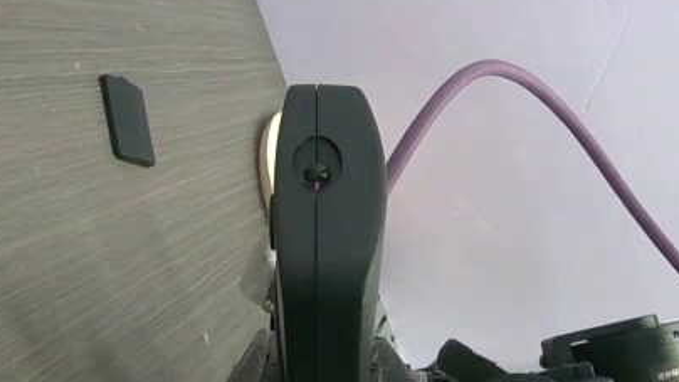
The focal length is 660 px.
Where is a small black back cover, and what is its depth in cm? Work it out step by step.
Location: (123, 100)
Opposite edges: (118, 77), (135, 163)
Size in the image = √((135 - 118)² + (163 - 77)²) = 88 px
True size ≈ 5.9 cm
Depth = focal length · true size / size in the image = 660 · 5.9 / 88 = 44.3 cm
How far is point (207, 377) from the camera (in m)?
0.44
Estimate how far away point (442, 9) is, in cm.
72.8
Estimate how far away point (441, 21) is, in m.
0.73
